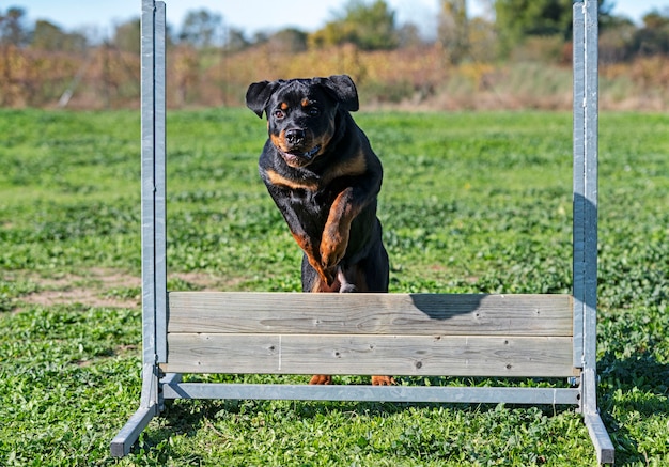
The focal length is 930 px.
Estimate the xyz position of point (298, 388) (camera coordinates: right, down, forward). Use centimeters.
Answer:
(-18, 78, 466)

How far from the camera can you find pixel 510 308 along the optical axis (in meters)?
4.65

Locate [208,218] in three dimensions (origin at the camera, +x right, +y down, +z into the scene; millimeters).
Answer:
(-1628, -194, 12047)

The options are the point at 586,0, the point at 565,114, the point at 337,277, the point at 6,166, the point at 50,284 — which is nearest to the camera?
the point at 586,0

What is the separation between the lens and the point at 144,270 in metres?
4.68

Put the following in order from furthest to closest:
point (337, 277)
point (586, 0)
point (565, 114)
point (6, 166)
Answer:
point (565, 114) > point (6, 166) > point (337, 277) > point (586, 0)

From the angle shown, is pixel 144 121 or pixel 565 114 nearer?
pixel 144 121

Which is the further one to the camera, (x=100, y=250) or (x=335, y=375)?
(x=100, y=250)

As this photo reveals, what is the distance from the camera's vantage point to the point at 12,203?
44.1ft

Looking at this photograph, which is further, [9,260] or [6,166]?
[6,166]

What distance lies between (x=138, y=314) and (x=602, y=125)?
19.9 meters

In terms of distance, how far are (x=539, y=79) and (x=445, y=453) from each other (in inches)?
1248

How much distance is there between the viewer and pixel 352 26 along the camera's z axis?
53312mm

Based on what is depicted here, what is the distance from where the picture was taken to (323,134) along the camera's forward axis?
4742mm

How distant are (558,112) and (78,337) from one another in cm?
2508

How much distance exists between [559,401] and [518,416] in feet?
0.71

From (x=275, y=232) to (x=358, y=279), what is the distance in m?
5.35

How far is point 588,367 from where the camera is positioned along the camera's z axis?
459cm

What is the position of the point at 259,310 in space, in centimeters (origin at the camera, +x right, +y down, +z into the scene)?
(-38, 39, 473)

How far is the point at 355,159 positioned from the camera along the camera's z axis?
4.95 m

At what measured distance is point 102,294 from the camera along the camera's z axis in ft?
26.8

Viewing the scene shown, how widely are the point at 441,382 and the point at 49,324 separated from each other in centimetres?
321

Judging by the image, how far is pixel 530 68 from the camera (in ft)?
116
